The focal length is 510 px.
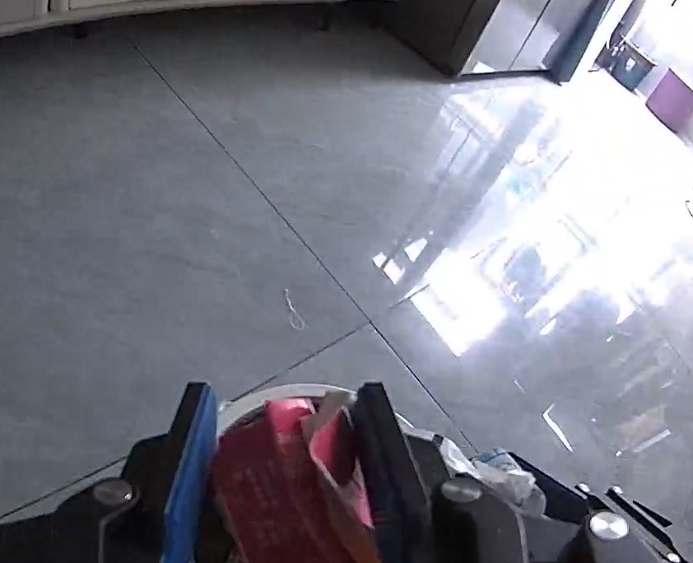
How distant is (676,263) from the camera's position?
156.9 cm

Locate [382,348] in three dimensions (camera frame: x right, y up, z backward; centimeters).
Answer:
(6.0, -11.1, -83.2)

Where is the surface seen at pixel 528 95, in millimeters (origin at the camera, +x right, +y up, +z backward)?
(768, 748, -1889)

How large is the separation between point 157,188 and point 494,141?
40.91 inches

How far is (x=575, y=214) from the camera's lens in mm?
1415

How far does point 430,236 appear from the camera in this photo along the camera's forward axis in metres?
1.061

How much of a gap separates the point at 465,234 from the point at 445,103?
23.20 inches

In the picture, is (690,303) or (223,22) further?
(690,303)

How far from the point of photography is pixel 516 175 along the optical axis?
1389mm

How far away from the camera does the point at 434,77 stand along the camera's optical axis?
1585mm

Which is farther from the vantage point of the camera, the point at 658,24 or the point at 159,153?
the point at 658,24

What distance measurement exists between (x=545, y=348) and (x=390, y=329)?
1.226ft

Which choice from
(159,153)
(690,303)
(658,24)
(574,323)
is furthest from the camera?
(658,24)

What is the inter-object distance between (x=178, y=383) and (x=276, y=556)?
0.606 m

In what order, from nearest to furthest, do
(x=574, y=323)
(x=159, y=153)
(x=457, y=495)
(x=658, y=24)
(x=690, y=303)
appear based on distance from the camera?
(x=457, y=495) → (x=159, y=153) → (x=574, y=323) → (x=690, y=303) → (x=658, y=24)

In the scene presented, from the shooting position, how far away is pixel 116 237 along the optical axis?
75.2 cm

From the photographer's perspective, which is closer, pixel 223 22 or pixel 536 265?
pixel 536 265

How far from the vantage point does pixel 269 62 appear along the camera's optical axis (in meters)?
1.254

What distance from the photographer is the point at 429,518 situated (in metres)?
0.077

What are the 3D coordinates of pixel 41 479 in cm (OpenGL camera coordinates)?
(-36.2, -24.8, -49.9)

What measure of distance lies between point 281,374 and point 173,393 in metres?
0.164

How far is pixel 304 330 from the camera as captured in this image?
795mm

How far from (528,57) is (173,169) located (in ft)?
5.363
